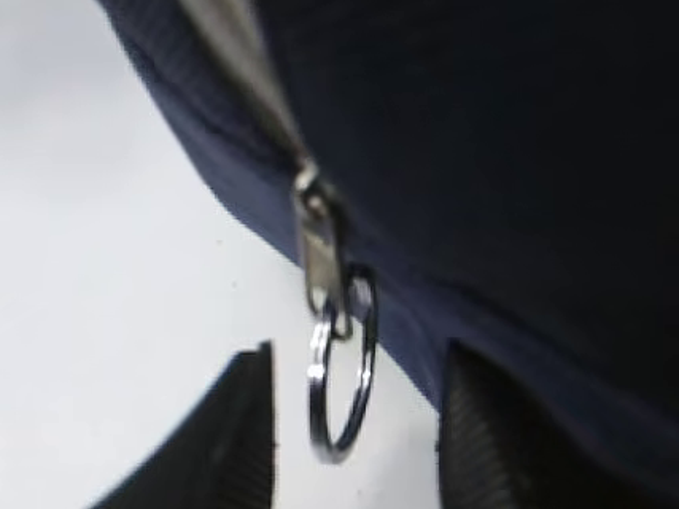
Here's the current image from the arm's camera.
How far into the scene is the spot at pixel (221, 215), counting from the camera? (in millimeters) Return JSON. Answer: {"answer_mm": 220}
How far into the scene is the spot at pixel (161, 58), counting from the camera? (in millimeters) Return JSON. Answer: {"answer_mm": 96}
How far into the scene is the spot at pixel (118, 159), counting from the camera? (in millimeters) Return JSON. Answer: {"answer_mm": 238}
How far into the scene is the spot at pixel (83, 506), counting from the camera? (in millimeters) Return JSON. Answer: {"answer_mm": 190}
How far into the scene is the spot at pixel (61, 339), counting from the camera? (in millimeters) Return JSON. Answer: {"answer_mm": 213}
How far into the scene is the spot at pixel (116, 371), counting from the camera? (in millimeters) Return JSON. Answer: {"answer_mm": 205}
